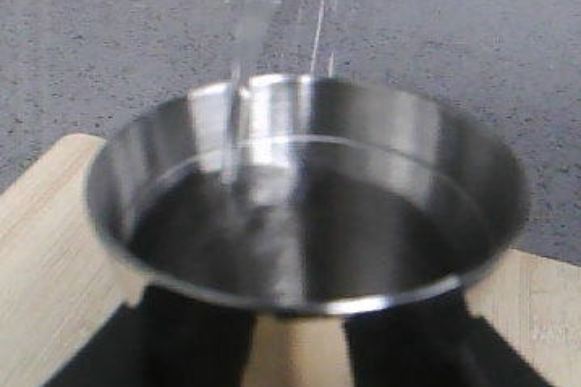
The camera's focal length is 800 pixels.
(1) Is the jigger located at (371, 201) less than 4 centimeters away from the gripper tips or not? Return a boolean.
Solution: True
